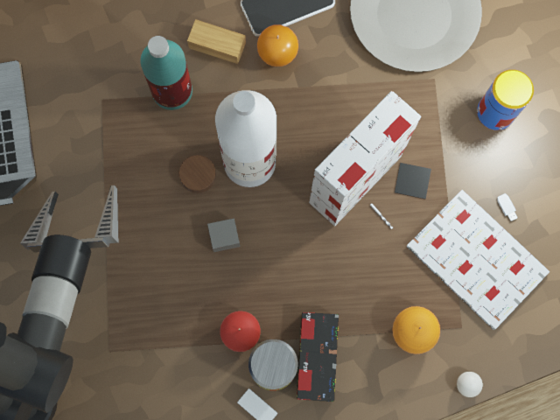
Operator: The book @ (478, 259) is how far from the camera?
Robot: 1.53 m
Operator: How much distance separates the camera from the block @ (216, 41)?
Robot: 1.58 m
Operator: Please tell me the depth of the tile @ (412, 180) as seen from the camera.
Robot: 1.56 m
Operator: How far away does the can @ (505, 99) sit from the point where this was shot?
Robot: 1.47 m
Operator: What is the distance between the camera and the point at (447, 53)?
Robot: 1.60 m
Operator: How far apart are the block @ (216, 41) and the book @ (478, 259) in real space, point to point?
Robot: 0.57 m
Operator: The point at (152, 97) is less than 2.3 m from camera, true? Yes or no?
Robot: Yes
Operator: Which of these two is further from the camera: the point at (487, 294), the point at (61, 269)?
Robot: The point at (487, 294)
